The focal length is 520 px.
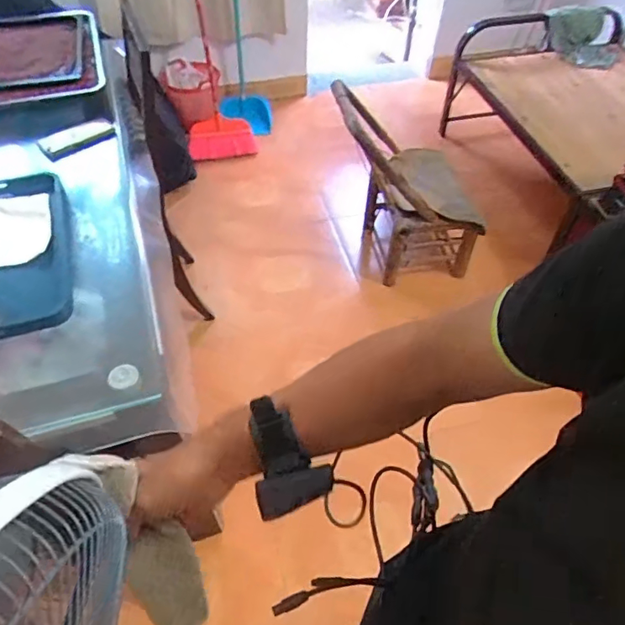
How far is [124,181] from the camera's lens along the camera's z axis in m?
1.12

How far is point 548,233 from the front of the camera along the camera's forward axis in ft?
7.35

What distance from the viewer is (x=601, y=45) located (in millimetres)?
2349

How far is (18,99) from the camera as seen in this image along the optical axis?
3.863 feet

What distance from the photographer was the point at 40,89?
1212 millimetres

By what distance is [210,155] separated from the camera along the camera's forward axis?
7.712 ft

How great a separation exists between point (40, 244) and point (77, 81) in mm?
524

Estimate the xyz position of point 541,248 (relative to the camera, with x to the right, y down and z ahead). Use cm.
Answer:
(98.8, -27.7, 223.1)

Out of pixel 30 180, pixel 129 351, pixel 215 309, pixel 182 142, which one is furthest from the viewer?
pixel 182 142

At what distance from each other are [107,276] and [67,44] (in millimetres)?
701

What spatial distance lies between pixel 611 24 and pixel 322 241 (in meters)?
1.66

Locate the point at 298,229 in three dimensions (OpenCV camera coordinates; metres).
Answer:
(-0.057, -0.341, 2.133)

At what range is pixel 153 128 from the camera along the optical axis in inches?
75.35

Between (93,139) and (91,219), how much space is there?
0.27 meters

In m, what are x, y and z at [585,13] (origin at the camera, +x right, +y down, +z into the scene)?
(1.205, -1.320, 2.286)

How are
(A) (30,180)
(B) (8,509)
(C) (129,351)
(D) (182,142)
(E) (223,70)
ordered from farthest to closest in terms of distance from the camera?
1. (E) (223,70)
2. (D) (182,142)
3. (A) (30,180)
4. (C) (129,351)
5. (B) (8,509)

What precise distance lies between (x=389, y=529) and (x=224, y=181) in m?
1.54

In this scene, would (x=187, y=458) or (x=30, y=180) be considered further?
(x=30, y=180)

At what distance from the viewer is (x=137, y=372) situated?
2.644 feet

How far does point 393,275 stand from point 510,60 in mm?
1172

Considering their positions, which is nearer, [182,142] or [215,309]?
[215,309]

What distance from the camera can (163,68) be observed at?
2.42 meters
